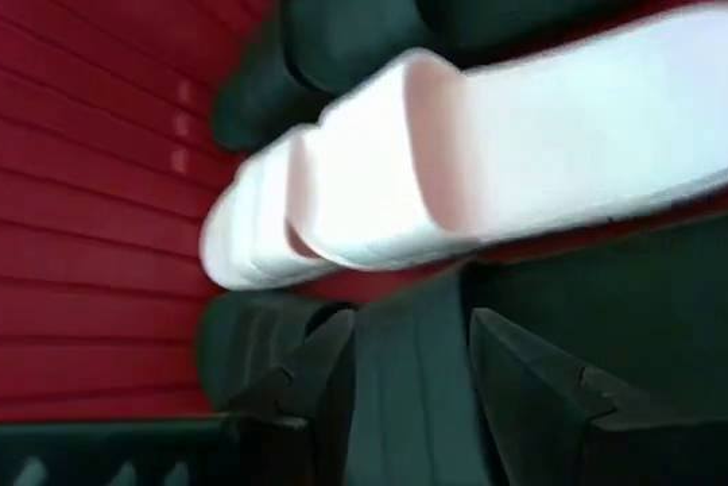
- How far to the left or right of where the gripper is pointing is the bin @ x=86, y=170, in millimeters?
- About 203 millimeters left.
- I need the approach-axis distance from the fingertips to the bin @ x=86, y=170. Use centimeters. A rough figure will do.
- Looks like 19 centimeters.
